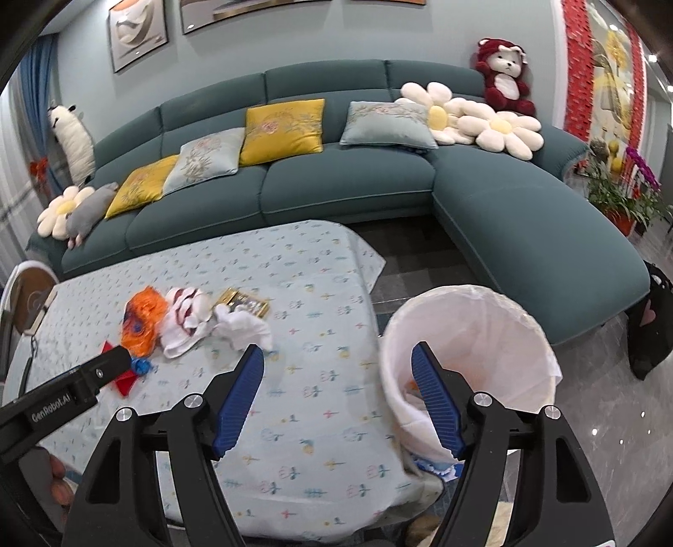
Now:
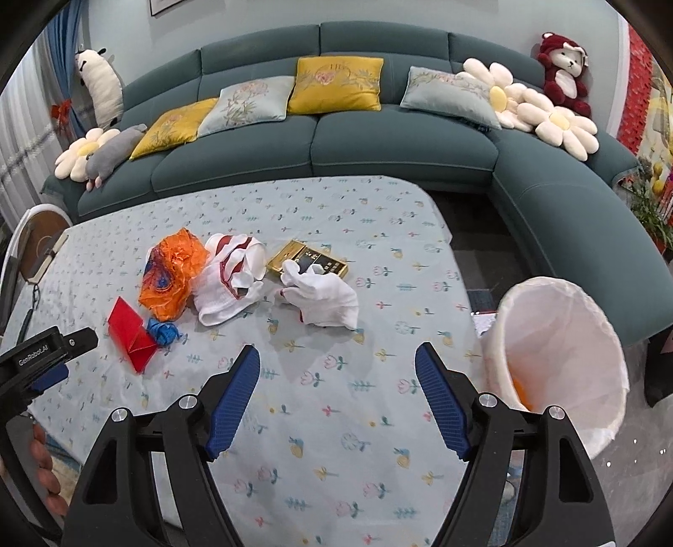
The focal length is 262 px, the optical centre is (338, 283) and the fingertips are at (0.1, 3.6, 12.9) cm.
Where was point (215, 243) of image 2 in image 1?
[173, 295]
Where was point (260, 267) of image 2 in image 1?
[206, 311]
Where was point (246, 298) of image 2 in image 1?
[195, 335]
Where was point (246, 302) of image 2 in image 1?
[196, 338]
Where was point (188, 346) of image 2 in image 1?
[158, 374]
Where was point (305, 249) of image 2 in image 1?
[238, 294]
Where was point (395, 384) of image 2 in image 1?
[301, 390]
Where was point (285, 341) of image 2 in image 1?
[223, 364]
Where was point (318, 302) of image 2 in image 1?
[237, 333]
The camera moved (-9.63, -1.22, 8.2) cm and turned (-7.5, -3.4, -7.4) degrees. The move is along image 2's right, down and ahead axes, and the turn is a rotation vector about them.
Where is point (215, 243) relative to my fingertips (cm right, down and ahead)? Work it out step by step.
In image 1: (173, 295)
Lens distortion: too large to triangulate
Depth by eye ≈ 32.0 cm
Right of the camera ≈ -16.3 cm
Down from the camera ≈ -5.3 cm
From the fingertips = (right, down, depth) - fingertips = (-16.3, -5.3, 32.0) - (0.1, 3.6, 12.9) = (-16.4, -8.9, 19.1) cm
Between the fingers? no
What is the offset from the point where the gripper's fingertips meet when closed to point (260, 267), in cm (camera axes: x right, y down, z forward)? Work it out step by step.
In image 1: (206, 311)
Lens distortion: too large to triangulate
Depth by eye ≈ 31.8 cm
Right of the camera ≈ -9.7 cm
Down from the camera ≈ -2.0 cm
From the fingertips = (right, down, depth) - fingertips = (-9.7, -2.0, 31.8) - (0.1, 3.6, 12.9) = (-9.8, -5.6, 18.9) cm
Between the fingers? no
